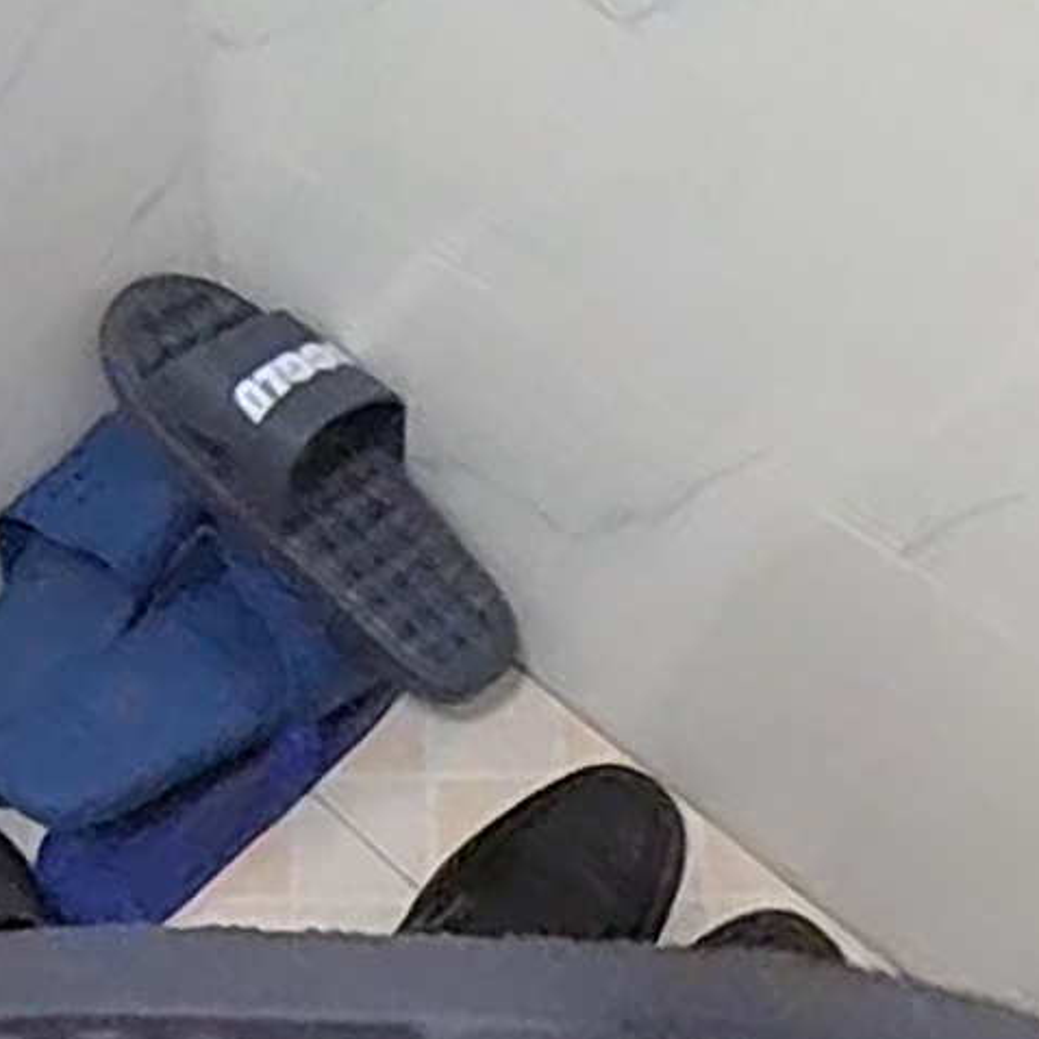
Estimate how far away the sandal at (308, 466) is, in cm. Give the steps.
Endpoints: (121, 289), (522, 663)
Real size ≈ 28.3 cm
Size in the image = √((522 − 121)² + (663 − 289)²) = 548 px
Focal length ≈ 1660 px
Depth = focal length × real size / size in the image = 1660 × 28.3 / 548 = 85.7 cm
